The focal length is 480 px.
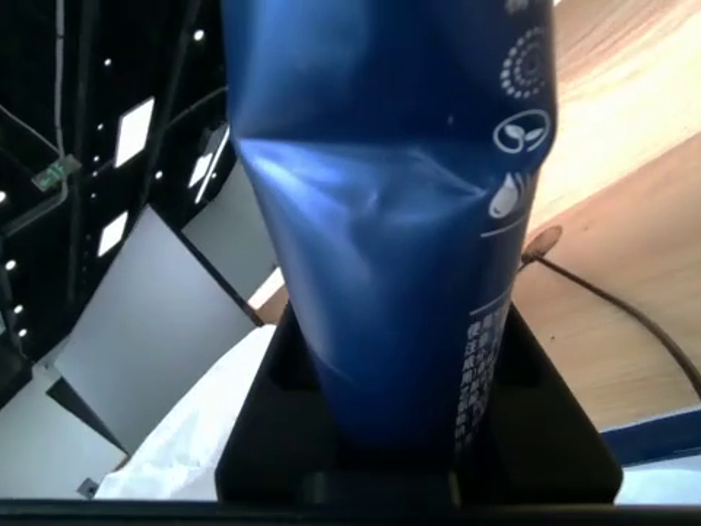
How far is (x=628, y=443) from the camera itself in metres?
0.15

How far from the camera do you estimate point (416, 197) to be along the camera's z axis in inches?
2.04

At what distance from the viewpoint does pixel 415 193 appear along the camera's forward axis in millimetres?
52

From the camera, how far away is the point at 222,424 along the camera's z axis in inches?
14.19

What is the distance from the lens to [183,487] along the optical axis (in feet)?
1.15

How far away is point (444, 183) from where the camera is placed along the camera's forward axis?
52 mm

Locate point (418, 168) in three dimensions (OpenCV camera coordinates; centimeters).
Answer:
(0.7, -1.0, 5.2)

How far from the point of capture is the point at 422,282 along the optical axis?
0.184ft

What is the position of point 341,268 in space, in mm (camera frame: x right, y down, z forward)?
(-1, 1, 57)

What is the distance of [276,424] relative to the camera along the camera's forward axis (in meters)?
0.08

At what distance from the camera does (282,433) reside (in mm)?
74
